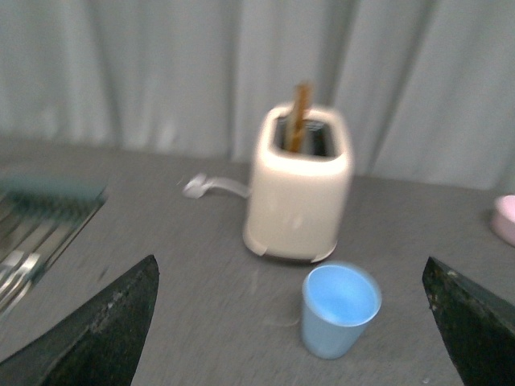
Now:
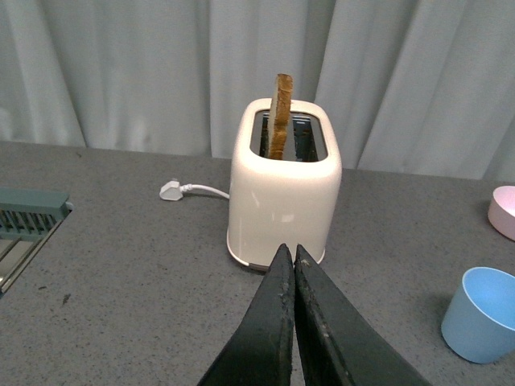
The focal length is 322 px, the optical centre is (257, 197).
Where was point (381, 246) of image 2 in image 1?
[387, 245]
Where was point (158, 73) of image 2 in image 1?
[187, 81]
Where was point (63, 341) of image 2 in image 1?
hidden
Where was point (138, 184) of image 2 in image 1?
[164, 181]
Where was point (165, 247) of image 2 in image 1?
[188, 236]
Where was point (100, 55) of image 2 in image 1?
[136, 63]
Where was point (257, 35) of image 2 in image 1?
[278, 49]
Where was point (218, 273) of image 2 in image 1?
[235, 261]
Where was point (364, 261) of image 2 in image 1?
[370, 258]
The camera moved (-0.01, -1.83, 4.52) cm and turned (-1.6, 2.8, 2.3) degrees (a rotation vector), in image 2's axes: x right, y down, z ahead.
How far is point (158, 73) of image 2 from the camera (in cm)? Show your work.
Same point in image 1: (187, 81)
Lens distortion: small
With the camera's turn undone = (187, 81) rotated by (1.6, -2.8, -2.3) degrees = (165, 73)
Parallax in x = 165 - 158 = 7 px, too small to triangulate
Estimated depth ≈ 59.2 cm
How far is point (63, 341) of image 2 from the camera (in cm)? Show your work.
Same point in image 1: hidden, so can't triangulate
Estimated depth ≈ 34.3 cm
